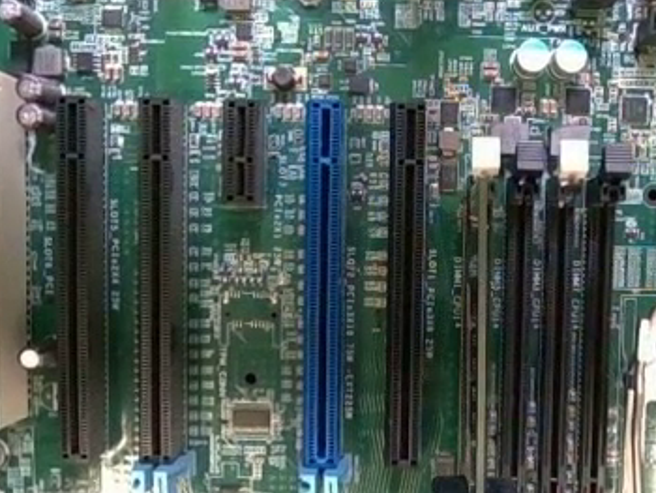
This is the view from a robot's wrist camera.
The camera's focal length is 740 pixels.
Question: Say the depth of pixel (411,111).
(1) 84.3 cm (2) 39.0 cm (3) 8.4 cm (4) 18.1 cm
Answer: 4

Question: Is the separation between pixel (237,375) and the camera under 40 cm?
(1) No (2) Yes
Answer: 2

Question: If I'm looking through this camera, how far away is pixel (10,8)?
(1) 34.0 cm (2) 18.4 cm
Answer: 2

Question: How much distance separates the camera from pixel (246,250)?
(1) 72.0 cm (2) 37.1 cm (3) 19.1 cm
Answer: 3

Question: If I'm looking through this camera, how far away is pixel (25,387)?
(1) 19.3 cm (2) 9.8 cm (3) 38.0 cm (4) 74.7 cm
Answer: 1

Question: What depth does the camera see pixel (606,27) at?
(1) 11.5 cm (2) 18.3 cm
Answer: 2

